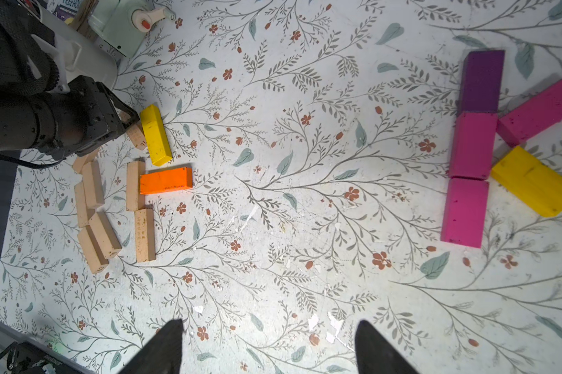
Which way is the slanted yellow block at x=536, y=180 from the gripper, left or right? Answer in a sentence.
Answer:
Measured against the claw, the slanted yellow block at x=536, y=180 lies right.
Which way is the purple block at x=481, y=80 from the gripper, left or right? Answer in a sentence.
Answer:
Measured against the claw, the purple block at x=481, y=80 lies right.
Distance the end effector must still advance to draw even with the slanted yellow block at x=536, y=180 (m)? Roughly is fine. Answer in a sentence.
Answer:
The forward distance from the fingertips along the gripper's pointing direction to the slanted yellow block at x=536, y=180 is 0.14 metres.
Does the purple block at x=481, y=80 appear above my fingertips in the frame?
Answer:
Yes.
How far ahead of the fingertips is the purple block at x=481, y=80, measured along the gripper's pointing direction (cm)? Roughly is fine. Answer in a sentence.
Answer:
Moving straight along its axis, the tool tip reaches the level of the purple block at x=481, y=80 after 20 centimetres.
